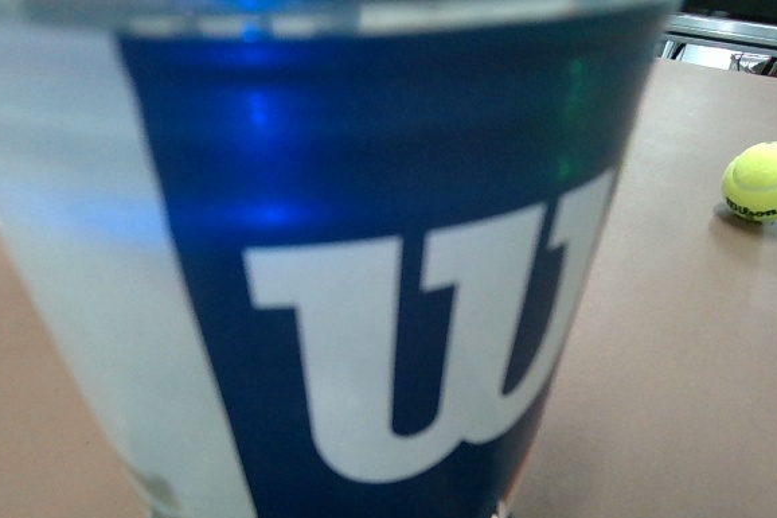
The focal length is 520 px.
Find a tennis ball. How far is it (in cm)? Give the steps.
Position in the image: (765, 180)
Edges: (763, 143), (763, 221)
Span in the image = 221 − 143 = 78 px
Actual span ≈ 6.6 cm
Distance from the camera = focal length × actual span ÷ span in the image = 520 × 6.6 ÷ 78 = 44.0 cm
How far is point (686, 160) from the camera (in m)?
0.571
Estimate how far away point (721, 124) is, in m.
0.673
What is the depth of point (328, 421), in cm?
7.4
